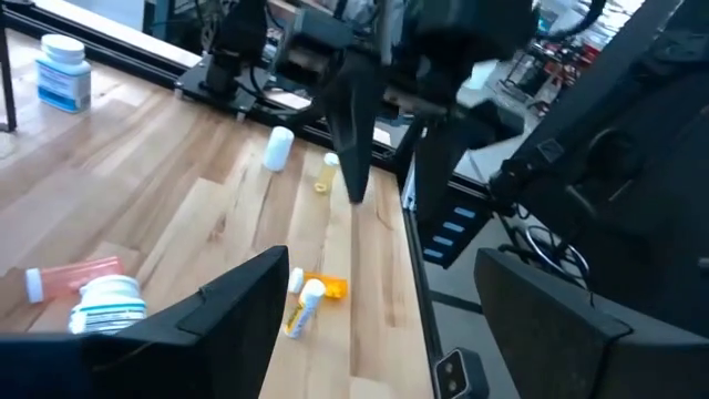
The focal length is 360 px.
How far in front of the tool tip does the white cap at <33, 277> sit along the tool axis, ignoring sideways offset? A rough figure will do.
about 14 cm
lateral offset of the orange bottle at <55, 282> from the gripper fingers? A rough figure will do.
left by 26 cm
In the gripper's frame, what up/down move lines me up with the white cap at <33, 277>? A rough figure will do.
down by 10 cm
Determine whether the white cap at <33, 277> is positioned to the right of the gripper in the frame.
no
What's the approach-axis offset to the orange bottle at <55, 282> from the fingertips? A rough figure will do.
about 15 cm
